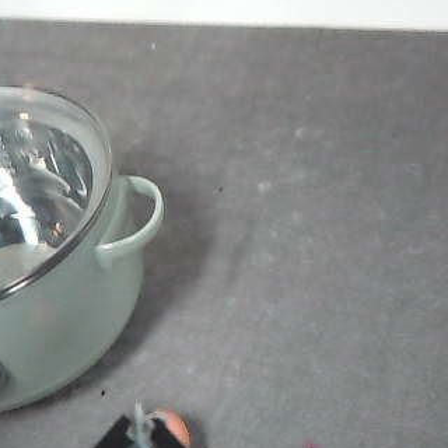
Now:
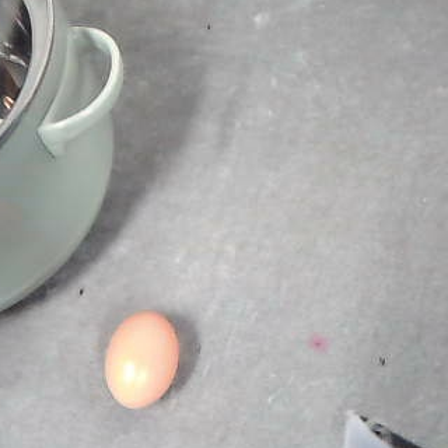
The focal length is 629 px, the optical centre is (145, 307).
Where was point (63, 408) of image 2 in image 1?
out of view
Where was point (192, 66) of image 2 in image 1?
[207, 217]
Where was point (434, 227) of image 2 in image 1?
[409, 357]
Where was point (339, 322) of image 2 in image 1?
[330, 432]
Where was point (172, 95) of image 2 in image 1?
[190, 238]
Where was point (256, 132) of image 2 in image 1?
[260, 272]
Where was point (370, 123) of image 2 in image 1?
[354, 272]
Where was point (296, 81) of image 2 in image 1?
[292, 235]
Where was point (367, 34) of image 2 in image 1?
[350, 204]
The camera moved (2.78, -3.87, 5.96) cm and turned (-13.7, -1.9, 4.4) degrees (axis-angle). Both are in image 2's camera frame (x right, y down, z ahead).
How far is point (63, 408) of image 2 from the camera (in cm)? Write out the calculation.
Same point in image 1: out of view, so can't triangulate
Estimated depth ~ 39.9 cm
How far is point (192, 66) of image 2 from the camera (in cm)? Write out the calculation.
Same point in image 1: (207, 217)
Lens distortion: small
Without the rotation = (207, 217) rotated by (13.7, 1.9, -4.4) degrees = (219, 49)
Shift in x = 219 - 192 = 27 px
Pixels from centre = 219 - 145 = 74 px
Depth = (focal length * move right - pixels from centre * move ahead) / shift = (629 * 2.78 - 74 * 5.96) / 27 = (1748.62 - 441.04) / 27 = 1307.58 / 27 = 48.4 cm
